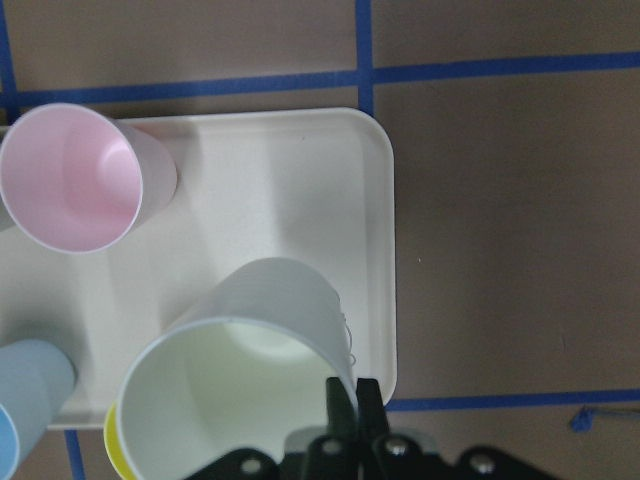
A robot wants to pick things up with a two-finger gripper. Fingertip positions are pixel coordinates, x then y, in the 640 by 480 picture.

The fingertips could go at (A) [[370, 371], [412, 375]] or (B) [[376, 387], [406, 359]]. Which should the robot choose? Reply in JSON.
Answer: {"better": "A", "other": "slips"}

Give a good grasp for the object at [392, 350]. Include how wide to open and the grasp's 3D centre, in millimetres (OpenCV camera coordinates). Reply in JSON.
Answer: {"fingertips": [[373, 331], [410, 330]], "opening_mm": 27, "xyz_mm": [51, 65, 340]}

